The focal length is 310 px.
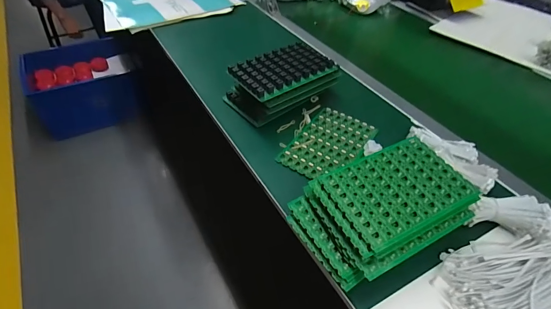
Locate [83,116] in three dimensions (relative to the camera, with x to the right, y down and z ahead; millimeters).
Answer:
(-935, -185, 1512)

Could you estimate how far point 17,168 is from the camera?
4.468 feet

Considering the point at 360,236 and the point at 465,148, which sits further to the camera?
the point at 465,148

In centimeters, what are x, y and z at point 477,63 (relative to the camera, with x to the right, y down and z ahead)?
(58.7, -26.6, 90.5)

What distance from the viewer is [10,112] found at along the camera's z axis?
152.6 cm

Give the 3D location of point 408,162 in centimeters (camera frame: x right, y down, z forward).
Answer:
(19.3, 1.1, 45.1)

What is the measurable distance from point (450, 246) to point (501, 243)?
0.267 ft

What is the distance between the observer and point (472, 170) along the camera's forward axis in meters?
0.49

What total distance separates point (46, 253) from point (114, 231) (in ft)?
0.80

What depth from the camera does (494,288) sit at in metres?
0.39

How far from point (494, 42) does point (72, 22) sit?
184.0 centimetres

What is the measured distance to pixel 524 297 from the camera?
382 mm

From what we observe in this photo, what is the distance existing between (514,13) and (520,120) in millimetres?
317

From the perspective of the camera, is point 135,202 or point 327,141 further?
point 135,202

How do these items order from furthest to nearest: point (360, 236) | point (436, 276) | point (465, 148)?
point (465, 148) → point (436, 276) → point (360, 236)

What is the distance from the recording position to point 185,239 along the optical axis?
1236 mm

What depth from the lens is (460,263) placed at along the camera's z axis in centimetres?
42.4

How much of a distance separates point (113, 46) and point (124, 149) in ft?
1.85

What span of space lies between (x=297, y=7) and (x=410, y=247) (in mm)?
926

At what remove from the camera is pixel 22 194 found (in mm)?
1320

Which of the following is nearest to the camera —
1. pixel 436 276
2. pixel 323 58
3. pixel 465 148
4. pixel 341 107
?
pixel 436 276

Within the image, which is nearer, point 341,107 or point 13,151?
point 341,107

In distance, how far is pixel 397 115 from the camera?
653 millimetres
